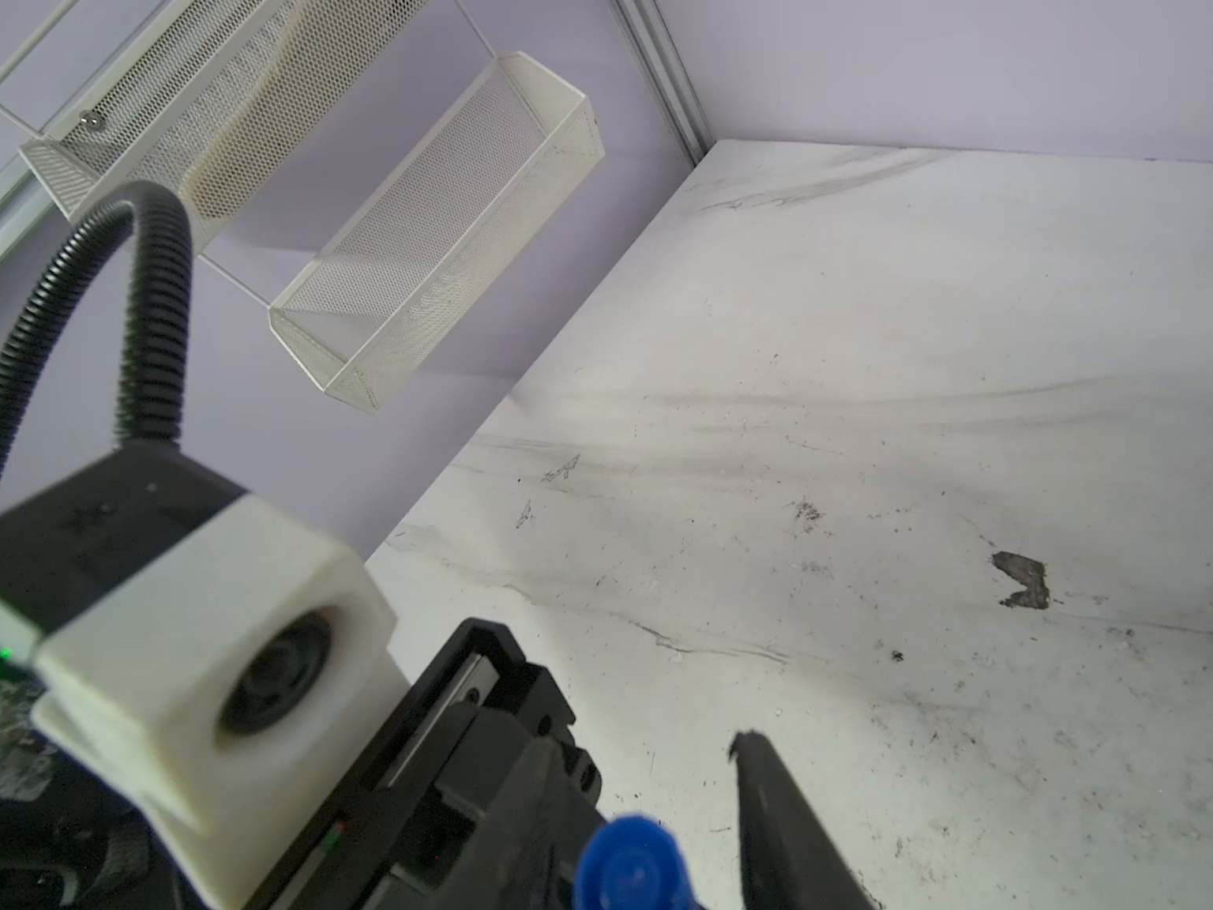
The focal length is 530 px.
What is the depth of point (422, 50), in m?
0.50
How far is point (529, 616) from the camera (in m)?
0.45
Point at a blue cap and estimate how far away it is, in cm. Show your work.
Location: (636, 906)
Endpoints: (576, 881), (689, 881)
Apparent size = 689 − 576 = 113 px
Actual size ≈ 1.7 cm
Distance from the camera = focal length × actual size / apparent size = 530 × 1.7 / 113 = 8.0 cm
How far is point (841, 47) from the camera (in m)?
0.46
